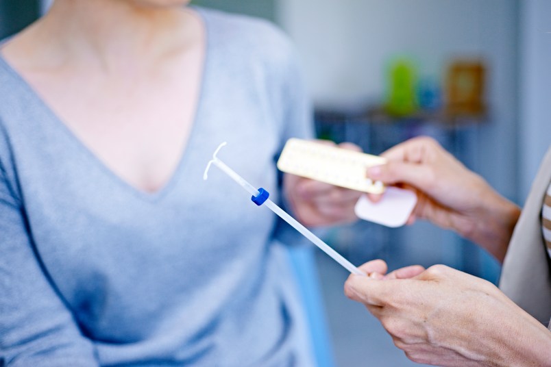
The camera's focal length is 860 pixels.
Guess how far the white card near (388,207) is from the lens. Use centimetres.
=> 91.9 cm
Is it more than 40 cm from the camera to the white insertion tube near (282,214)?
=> Yep
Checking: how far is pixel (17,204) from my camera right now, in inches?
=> 33.5 in
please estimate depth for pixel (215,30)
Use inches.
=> 39.0 in
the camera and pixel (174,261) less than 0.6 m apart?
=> Nope
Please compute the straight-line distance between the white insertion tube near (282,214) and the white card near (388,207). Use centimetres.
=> 20.3 cm
